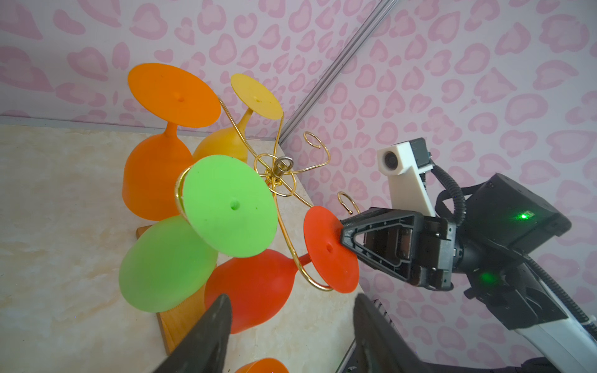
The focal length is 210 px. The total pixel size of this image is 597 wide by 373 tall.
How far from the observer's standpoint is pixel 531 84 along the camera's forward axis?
19.80 inches

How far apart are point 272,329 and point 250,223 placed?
1.382ft

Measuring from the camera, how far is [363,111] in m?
0.745

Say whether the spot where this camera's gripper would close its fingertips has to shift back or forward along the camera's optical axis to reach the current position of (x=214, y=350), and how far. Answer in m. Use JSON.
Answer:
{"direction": "back", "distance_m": 0.019}

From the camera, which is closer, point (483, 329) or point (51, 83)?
point (51, 83)

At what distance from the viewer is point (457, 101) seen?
587 millimetres

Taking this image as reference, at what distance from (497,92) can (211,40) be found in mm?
726

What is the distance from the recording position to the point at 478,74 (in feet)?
1.819

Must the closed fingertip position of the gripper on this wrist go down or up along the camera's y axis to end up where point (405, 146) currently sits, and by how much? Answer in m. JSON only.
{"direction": "up", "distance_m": 0.092}

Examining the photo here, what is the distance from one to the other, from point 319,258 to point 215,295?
0.469ft

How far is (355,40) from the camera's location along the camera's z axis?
70.6 centimetres

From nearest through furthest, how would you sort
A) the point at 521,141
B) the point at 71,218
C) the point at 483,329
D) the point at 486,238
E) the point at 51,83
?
the point at 486,238
the point at 71,218
the point at 51,83
the point at 521,141
the point at 483,329

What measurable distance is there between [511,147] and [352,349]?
25.56 inches

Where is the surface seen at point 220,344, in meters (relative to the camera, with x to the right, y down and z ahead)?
(-0.027, 0.057, 0.081)

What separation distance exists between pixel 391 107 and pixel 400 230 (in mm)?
594

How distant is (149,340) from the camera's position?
338 mm

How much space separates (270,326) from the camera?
0.471 metres

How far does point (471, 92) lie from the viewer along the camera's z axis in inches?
22.32

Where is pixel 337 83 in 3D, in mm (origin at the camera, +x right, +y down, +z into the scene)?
(178, -366, 790)

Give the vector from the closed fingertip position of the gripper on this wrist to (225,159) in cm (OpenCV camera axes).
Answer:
(-5.0, -7.0, 6.7)

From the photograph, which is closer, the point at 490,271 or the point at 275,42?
the point at 490,271

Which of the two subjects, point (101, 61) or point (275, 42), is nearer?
point (101, 61)

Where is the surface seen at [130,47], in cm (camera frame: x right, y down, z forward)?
(-31.6, -25.9, 41.4)

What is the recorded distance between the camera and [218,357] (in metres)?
0.080

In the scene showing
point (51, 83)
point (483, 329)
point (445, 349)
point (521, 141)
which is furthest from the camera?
point (445, 349)

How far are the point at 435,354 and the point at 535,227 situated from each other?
0.709m

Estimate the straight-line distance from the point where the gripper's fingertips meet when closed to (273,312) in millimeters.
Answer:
154
